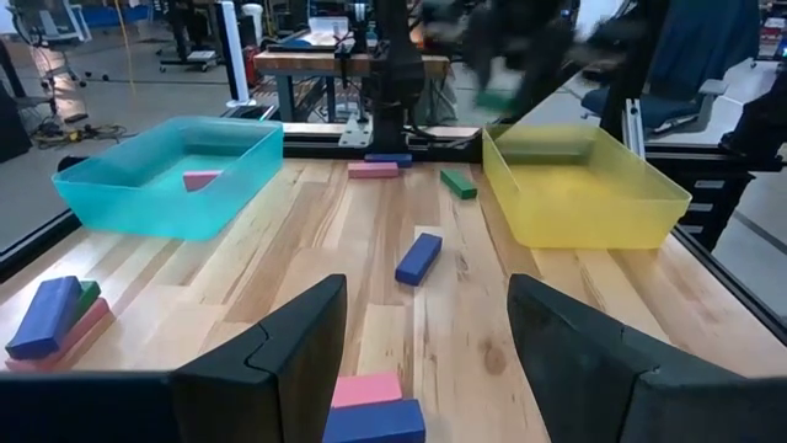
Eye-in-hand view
Would a leftward sideways sweep of the gripper, in the camera's view, be the direction that could clip the blue block at (42, 331)?
Yes.

From the camera's view, is it false that the blue block at (42, 331) is to the left of the gripper?
No.

From the middle of the image, which direction, left or right, should a sideways sweep go so that it meets the pink block at (100, 308) on its way to the border?
Left.

Would the pink block at (100, 308) be cut away before the middle if you cropped the photo bit by bit from its right side?
No.

